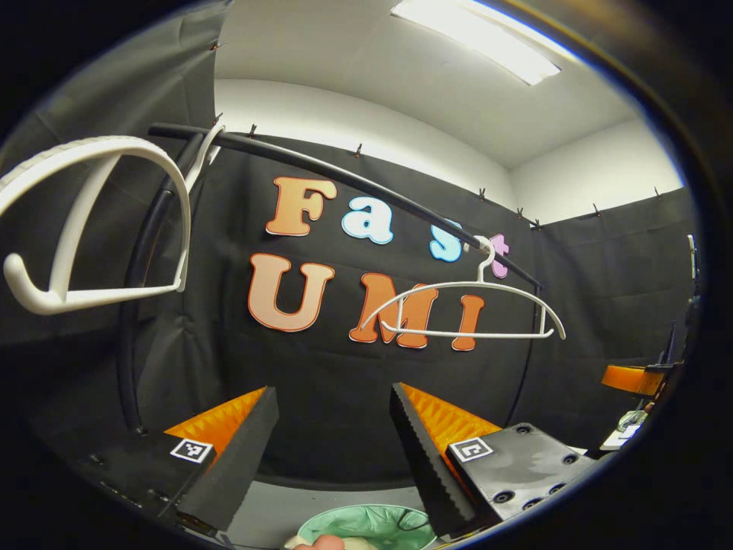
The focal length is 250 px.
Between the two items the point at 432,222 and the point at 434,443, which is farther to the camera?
the point at 432,222

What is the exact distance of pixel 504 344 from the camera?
94.9cm

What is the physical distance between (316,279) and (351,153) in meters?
0.79

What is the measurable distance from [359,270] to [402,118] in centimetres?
183.1

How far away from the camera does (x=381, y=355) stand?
800 millimetres

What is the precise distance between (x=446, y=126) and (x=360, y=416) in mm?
2647

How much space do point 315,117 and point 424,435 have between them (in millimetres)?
1842

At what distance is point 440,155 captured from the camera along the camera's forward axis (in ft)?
5.87

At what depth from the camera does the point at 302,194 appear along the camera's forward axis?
0.95 meters

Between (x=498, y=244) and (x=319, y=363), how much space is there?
1.04 metres

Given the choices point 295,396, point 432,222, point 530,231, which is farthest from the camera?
point 530,231

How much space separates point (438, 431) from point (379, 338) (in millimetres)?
750

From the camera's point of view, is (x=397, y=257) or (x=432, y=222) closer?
(x=432, y=222)

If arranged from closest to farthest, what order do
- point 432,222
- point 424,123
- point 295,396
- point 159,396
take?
point 432,222
point 159,396
point 295,396
point 424,123

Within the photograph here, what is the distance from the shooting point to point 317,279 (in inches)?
32.38

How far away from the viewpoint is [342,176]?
247 mm

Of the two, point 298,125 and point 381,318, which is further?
point 298,125

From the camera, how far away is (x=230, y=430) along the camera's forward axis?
7.4 cm

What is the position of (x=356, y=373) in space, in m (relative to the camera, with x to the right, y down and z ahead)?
(-0.027, 0.379, 0.764)

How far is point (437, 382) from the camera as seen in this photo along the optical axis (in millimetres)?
833

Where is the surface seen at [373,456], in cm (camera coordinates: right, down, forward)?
(6.2, 81.1, 71.5)

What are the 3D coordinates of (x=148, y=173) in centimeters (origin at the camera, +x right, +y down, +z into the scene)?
(-60.1, -34.1, 42.2)

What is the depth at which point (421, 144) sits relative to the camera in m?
1.72
